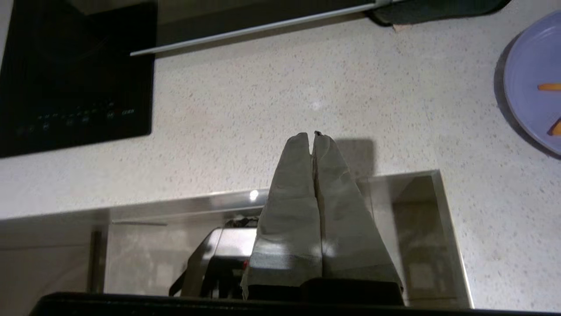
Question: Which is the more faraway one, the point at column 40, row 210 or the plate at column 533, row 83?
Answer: The point at column 40, row 210 is farther.

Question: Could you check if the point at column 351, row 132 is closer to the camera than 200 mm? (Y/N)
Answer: N

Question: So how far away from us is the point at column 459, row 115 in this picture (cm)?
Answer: The depth is 34.7 cm.

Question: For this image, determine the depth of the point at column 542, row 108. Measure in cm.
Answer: It's roughly 32.6 cm from the lens.

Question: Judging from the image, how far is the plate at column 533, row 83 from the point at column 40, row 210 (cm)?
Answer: Approximately 70.3 cm.

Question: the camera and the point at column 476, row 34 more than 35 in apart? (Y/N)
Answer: N

